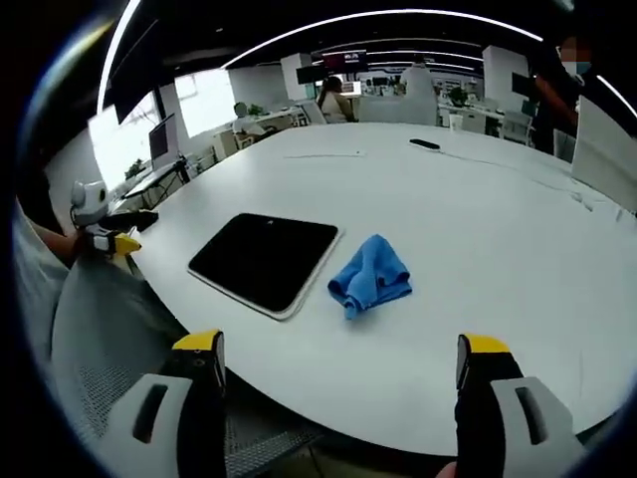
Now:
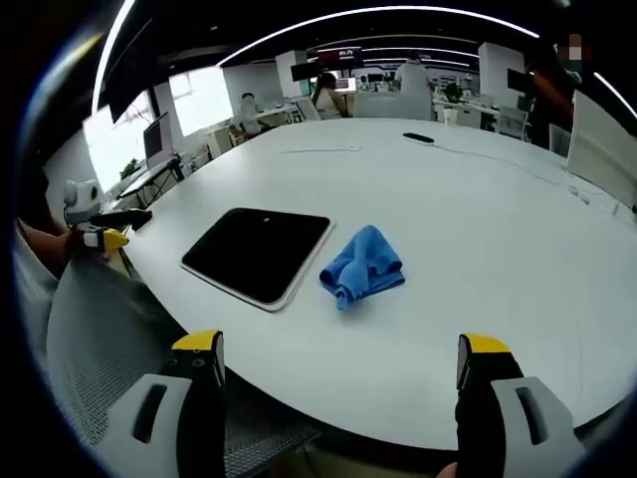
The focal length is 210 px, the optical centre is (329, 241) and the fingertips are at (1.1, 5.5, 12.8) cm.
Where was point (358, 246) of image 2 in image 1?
[366, 256]
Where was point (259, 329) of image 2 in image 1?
[267, 337]
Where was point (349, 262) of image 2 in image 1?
[358, 272]
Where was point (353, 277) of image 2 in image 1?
[362, 287]
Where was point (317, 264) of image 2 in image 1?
[325, 274]
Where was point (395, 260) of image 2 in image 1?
[403, 271]
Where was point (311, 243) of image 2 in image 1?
[319, 252]
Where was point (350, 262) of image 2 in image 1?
[359, 272]
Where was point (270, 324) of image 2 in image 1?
[278, 332]
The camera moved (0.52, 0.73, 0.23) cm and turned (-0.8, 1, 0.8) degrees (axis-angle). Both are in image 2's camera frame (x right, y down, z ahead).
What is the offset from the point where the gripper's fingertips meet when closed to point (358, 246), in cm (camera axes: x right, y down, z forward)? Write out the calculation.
Match in image 1: (366, 256)
Lens distortion: small
Corrected for the turn = (366, 256) rotated by (0.8, -1, -0.8) degrees = (362, 253)
Parallax in y = 253 − 246 = 7 px, too small to triangulate
Depth by eye ≈ 22.8 cm
Right of the camera = (x − centre x) × depth ÷ focal length = (358 − 329) × 22.8 ÷ 210 = 3.1 cm
Down from the camera = (y − centre y) × depth ÷ focal length = (246 − 241) × 22.8 ÷ 210 = 0.5 cm
Offset = (right, down, depth) − fingertips = (3.1, 0.5, 22.8) − (1.1, 5.5, 12.8) = (2.0, -5.0, 10.0) cm
If I closed now, would that point be between the fingertips? no
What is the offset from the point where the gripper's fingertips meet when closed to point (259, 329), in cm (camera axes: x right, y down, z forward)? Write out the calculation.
Match in image 1: (267, 337)
Lens distortion: too large to triangulate
Depth by eye ≈ 19.1 cm
Right of the camera ≈ -7.1 cm
Down from the camera ≈ 8.9 cm
Offset = (right, down, depth) − fingertips = (-7.1, 8.9, 19.1) − (1.1, 5.5, 12.8) = (-8.2, 3.4, 6.3) cm
If I closed now, would that point be between the fingertips? no
